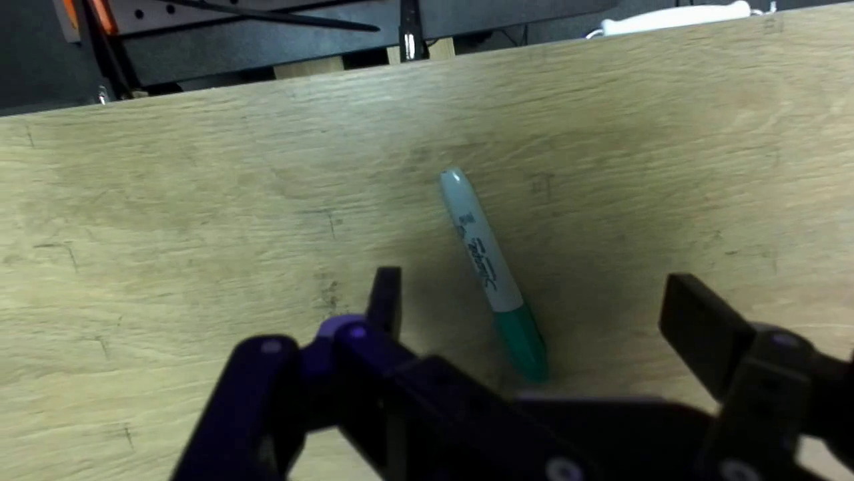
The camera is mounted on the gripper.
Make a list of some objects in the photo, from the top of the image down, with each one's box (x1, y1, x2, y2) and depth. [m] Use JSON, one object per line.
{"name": "green marker", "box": [440, 168, 548, 381], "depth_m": 0.293}
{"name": "white plastic object", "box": [440, 168, 524, 313], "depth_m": 0.289}

